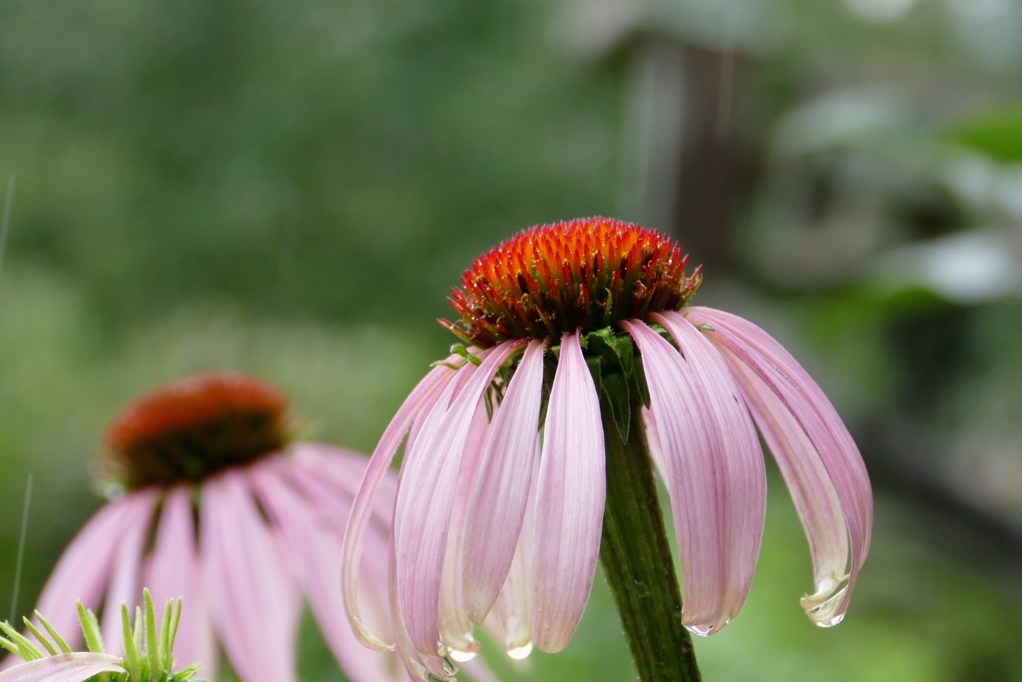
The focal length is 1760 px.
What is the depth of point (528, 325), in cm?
26.4
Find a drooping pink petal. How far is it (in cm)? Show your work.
Position in the image: (435, 501)
Endpoints: (421, 658), (493, 347)
Apparent size = √((493 − 421)² + (658 − 347)²) = 319 px
Physical size ≈ 4.3 cm
Depth = focal length × physical size / apparent size = 1760 × 4.3 / 319 = 23.7 cm
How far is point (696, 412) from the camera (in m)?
0.236
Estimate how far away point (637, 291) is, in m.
0.266
